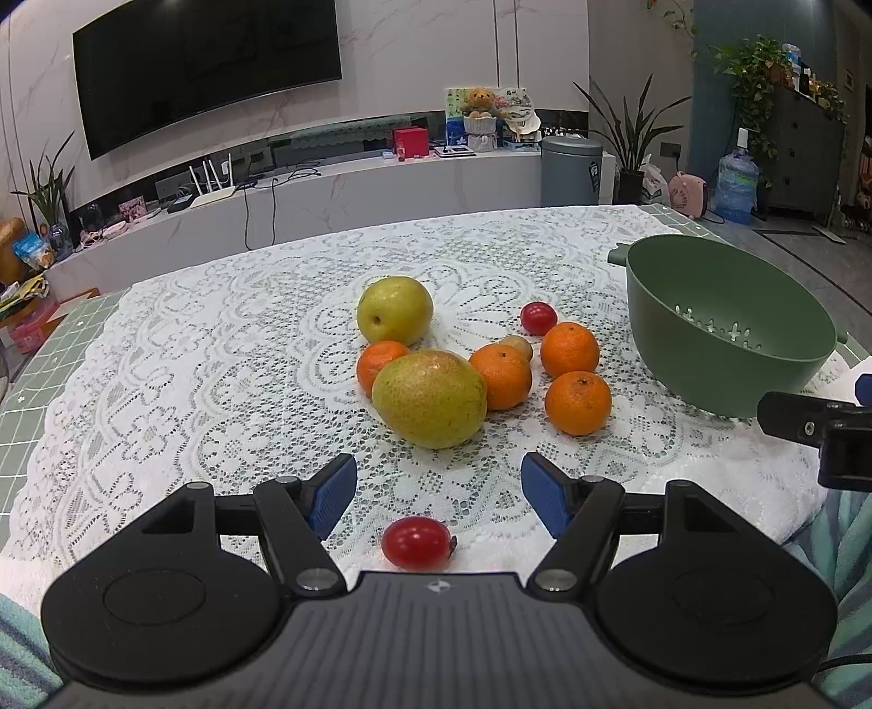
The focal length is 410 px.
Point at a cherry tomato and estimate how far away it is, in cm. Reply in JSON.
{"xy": [538, 318], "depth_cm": 33.6}
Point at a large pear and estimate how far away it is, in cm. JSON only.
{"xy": [431, 398], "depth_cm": 22.4}
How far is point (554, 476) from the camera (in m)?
0.115
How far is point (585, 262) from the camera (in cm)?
46.2
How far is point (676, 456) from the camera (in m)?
0.236
